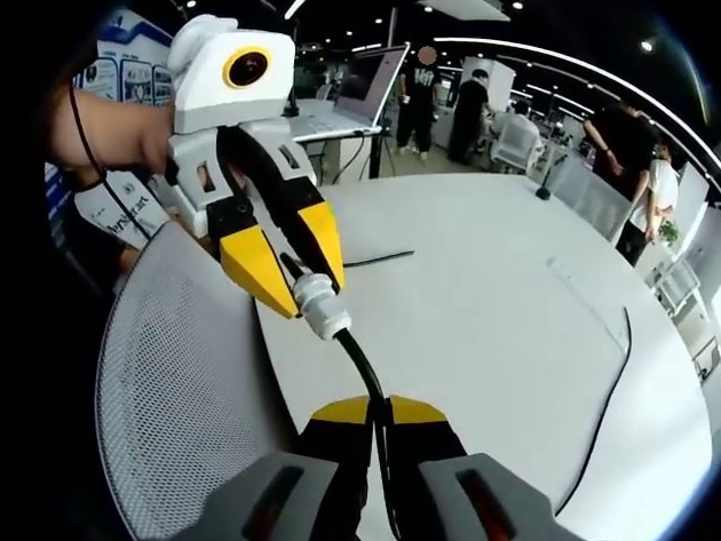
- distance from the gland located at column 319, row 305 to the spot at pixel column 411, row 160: 135 inches.
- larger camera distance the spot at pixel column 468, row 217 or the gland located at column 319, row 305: The spot at pixel column 468, row 217.
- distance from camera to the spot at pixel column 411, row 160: 121 inches.
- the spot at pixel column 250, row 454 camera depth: 7 inches.
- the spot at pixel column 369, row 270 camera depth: 15 inches.
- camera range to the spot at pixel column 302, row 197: 5 inches.
